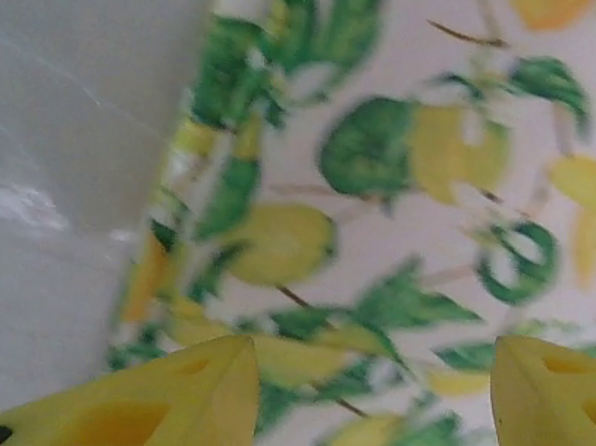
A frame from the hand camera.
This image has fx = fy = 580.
Tell me how far the end effector's fingertips are from the floral cloth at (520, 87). Reply in plain English.
About 2.3 inches straight-line.
